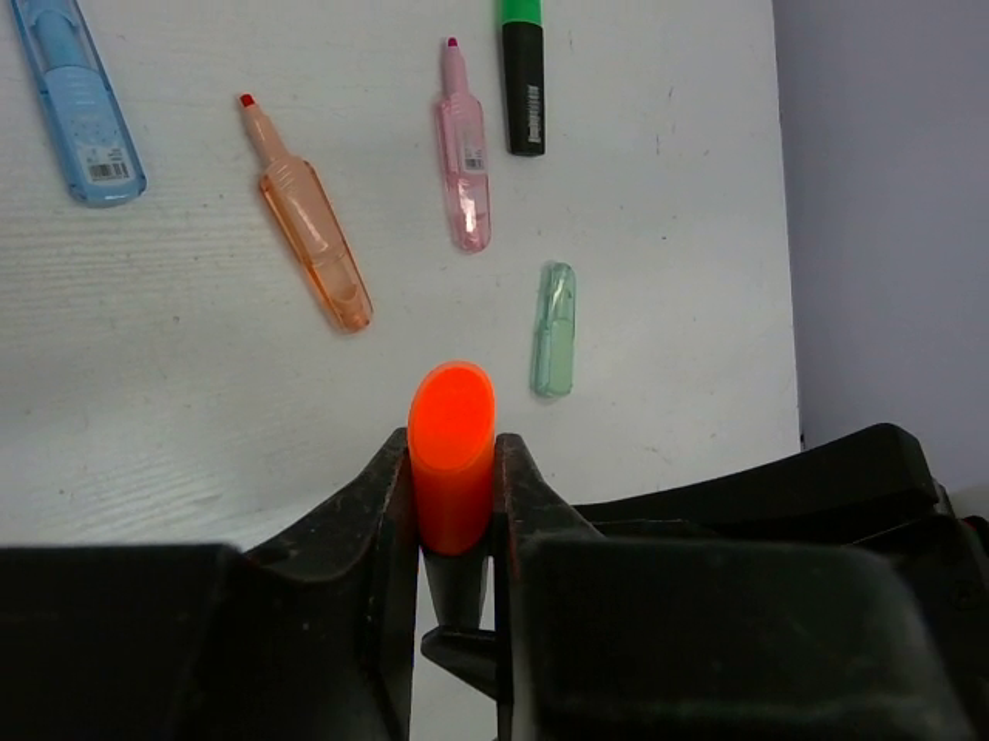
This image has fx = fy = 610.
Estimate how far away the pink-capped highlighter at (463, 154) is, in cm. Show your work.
Physical size ≈ 11.8 cm
Edge pixels: (452, 37), (473, 252)
Size in the image = √((473 − 452)² + (252 − 37)²) = 216 px
Distance = focal length × physical size ÷ size in the image = 610 × 11.8 ÷ 216 = 33.3 cm
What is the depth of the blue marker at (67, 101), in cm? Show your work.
Physical size ≈ 2.5 cm
Edge pixels: (43, 110), (110, 86)
Size in the image = √((110 − 43)² + (110 − 86)²) = 71 px
Distance = focal length × physical size ÷ size in the image = 610 × 2.5 ÷ 71 = 21.5 cm
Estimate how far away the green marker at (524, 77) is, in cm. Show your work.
Physical size ≈ 2.4 cm
Edge pixels: (504, 78), (543, 77)
Size in the image = √((543 − 504)² + (78 − 77)²) = 39 px
Distance = focal length × physical size ÷ size in the image = 610 × 2.4 ÷ 39 = 37.5 cm
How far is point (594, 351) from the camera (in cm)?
42.1
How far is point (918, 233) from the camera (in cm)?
53.7
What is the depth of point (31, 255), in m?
0.23
